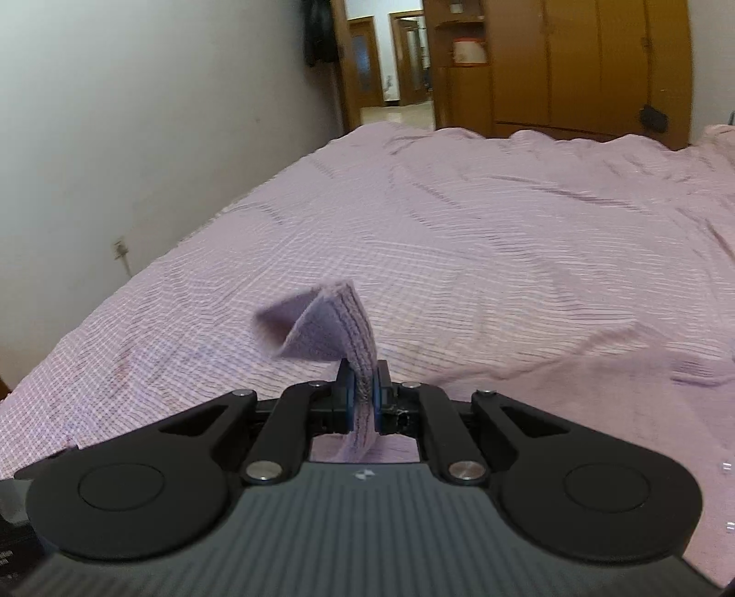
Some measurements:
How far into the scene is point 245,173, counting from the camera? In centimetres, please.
212
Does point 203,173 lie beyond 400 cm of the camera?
No.
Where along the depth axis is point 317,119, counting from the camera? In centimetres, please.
277
